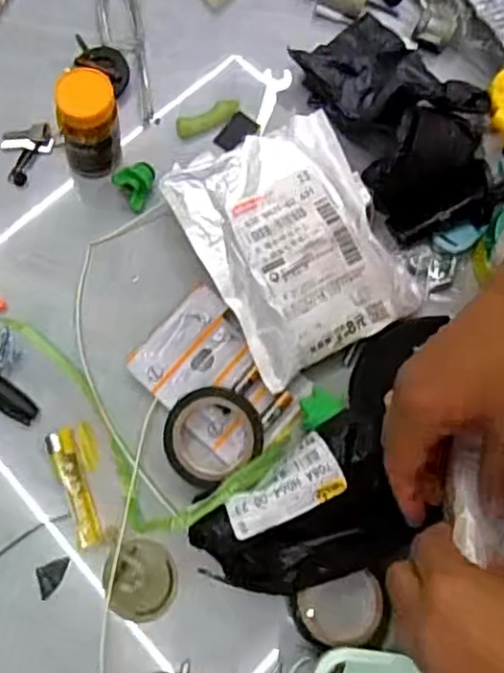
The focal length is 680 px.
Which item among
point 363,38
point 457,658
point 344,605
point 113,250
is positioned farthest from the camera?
point 363,38

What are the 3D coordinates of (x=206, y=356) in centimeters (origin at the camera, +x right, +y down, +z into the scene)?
(-3.4, 1.2, 49.0)

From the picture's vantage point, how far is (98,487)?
1.529 ft

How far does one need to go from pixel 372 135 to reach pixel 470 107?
0.261ft

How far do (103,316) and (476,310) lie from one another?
10.16 inches

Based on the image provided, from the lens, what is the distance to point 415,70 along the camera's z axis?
0.57 meters

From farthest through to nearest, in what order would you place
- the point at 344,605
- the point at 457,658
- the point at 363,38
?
the point at 363,38 → the point at 344,605 → the point at 457,658

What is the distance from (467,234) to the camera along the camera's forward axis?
1.751 feet

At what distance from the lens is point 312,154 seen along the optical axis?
0.51 metres

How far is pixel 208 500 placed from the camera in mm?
435

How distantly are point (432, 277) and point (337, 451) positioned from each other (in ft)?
0.56

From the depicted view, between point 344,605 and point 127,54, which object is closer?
point 344,605

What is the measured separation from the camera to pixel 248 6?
0.58 meters

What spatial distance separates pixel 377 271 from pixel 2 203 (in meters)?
0.29

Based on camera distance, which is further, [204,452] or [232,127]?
[232,127]

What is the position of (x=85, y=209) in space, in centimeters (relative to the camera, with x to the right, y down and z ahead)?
(-13.1, -10.0, 51.3)

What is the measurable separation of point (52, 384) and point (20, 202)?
5.90 inches

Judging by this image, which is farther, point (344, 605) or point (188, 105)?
point (188, 105)

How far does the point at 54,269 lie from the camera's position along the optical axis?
19.73 inches

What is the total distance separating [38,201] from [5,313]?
0.10 meters

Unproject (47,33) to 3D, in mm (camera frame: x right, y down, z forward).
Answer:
(-180, -267, 551)

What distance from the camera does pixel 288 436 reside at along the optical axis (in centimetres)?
49.4

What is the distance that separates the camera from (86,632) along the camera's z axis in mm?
446
